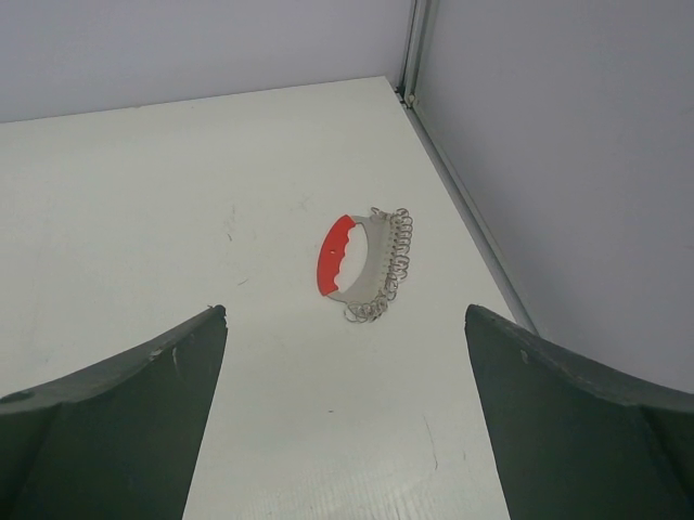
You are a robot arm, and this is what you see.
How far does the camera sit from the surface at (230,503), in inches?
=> about 14.1 in
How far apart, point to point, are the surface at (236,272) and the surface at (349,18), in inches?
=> about 16.5 in
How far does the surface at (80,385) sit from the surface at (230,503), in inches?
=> about 13.2 in
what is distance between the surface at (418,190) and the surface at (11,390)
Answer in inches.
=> about 19.7 in
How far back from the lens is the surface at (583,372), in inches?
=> about 3.4 in
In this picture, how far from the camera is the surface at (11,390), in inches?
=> about 15.8 in
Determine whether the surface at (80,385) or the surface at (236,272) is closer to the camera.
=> the surface at (80,385)
